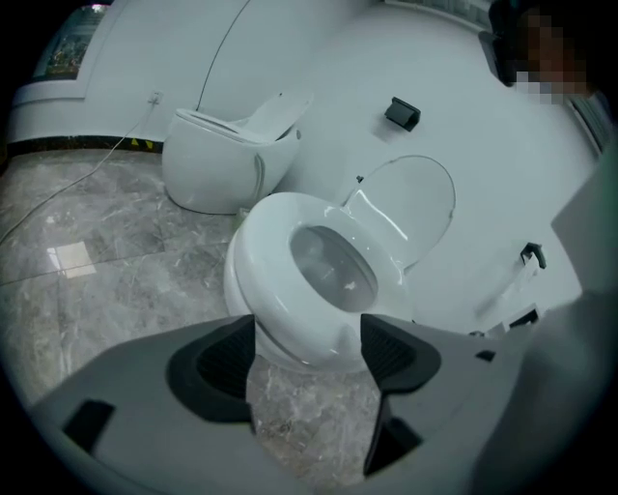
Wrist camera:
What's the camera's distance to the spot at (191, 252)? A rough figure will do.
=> about 475 mm
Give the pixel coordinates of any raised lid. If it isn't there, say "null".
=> (409, 203)
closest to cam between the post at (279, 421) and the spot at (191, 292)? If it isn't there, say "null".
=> null
